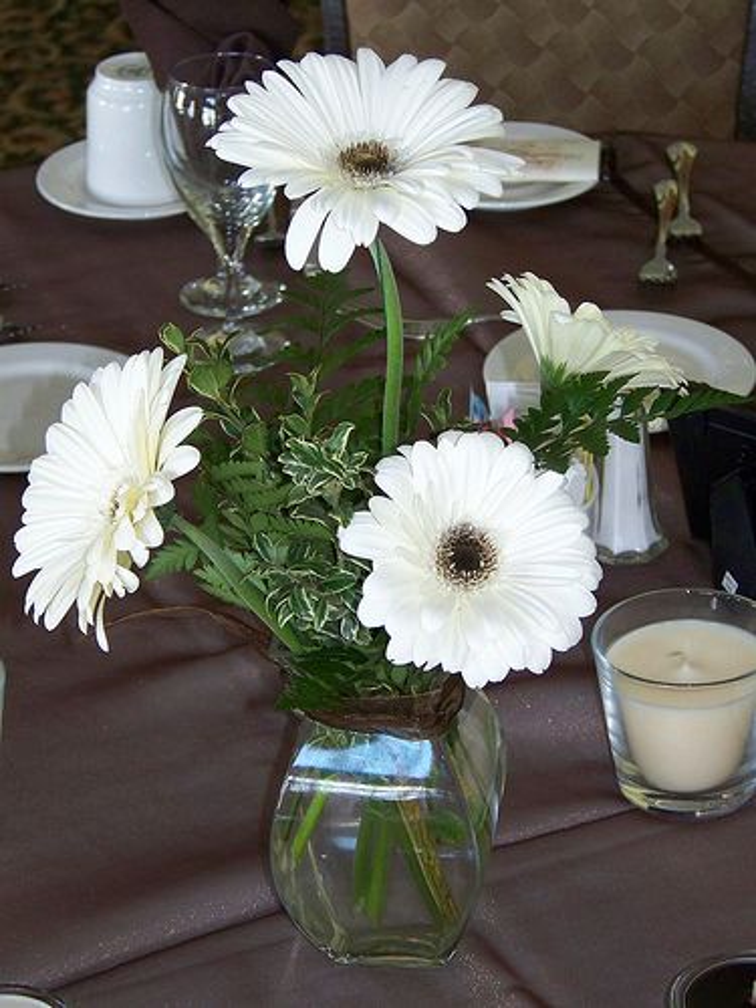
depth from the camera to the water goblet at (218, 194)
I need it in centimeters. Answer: Its depth is about 160.3 centimeters.
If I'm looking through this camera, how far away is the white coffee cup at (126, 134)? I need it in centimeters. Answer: The camera is 175.3 centimeters from the white coffee cup at (126, 134).
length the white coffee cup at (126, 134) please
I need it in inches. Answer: 3.7 inches end to end.
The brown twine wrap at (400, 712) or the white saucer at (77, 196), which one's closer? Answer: Pretty sure it's the brown twine wrap.
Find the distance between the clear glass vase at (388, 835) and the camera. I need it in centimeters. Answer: Roughly 116.3 centimeters.
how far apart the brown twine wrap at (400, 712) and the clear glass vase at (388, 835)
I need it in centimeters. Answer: Approximately 6.2 centimeters.
